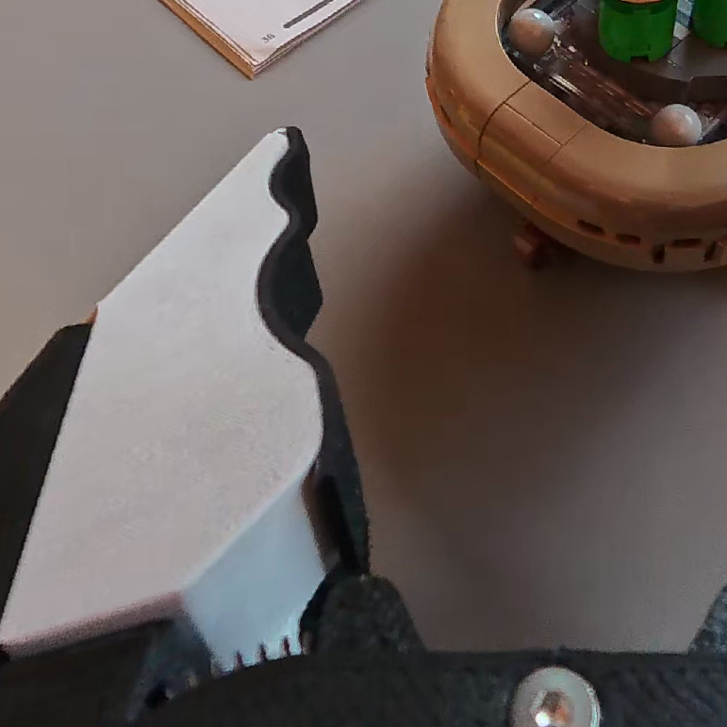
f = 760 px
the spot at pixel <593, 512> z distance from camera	6.4 inches
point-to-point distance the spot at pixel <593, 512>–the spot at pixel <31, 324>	5.6 inches
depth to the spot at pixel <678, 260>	5.4 inches
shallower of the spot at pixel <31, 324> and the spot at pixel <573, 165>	the spot at pixel <573, 165>
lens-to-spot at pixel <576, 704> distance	2.2 inches
